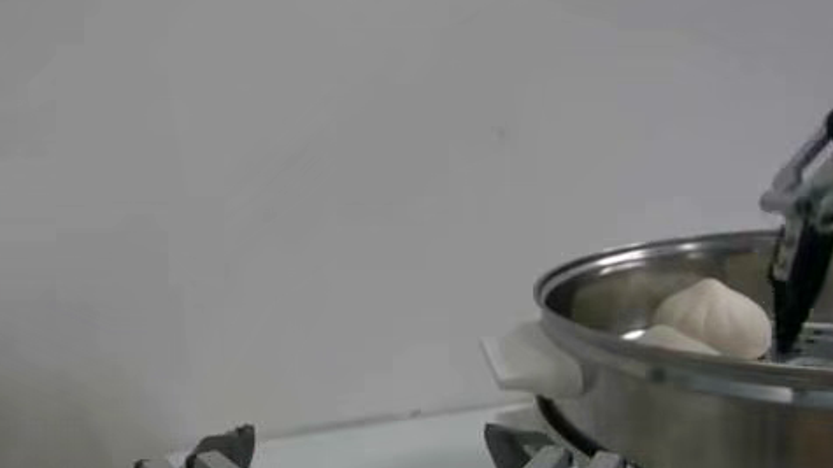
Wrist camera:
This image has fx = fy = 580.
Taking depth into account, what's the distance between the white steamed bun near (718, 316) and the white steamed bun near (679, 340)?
88 millimetres.
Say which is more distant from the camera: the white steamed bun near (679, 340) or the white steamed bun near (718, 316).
The white steamed bun near (718, 316).
